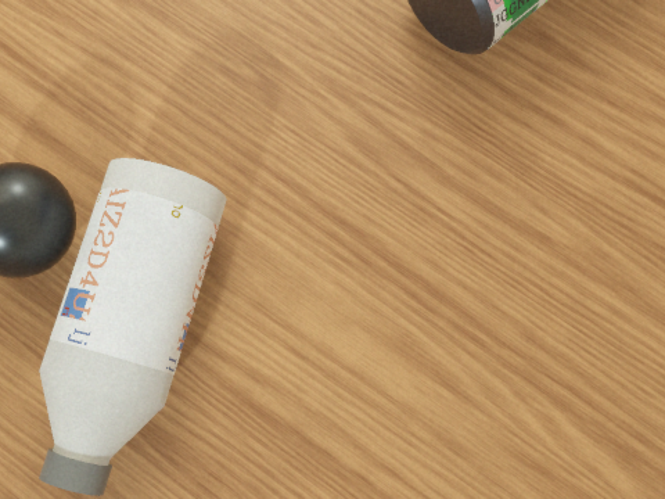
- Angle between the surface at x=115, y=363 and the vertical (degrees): 73
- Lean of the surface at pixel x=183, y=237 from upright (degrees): 49
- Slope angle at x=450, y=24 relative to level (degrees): 90
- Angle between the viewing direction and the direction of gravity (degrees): 13
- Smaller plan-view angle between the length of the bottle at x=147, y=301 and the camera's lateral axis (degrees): 75
